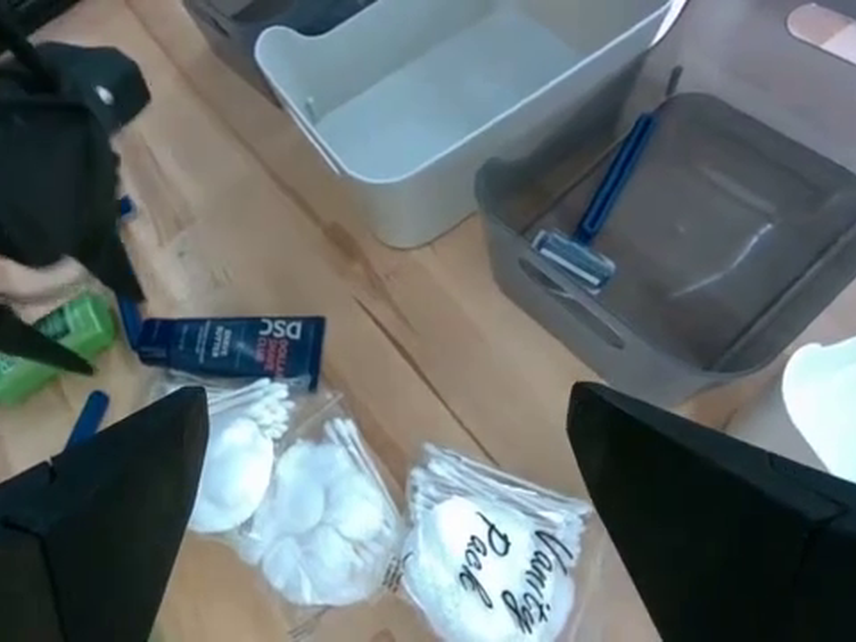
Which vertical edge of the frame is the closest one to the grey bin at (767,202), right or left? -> right
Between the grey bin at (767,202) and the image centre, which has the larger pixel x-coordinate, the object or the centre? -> the object
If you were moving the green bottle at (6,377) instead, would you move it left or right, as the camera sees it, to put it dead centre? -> right
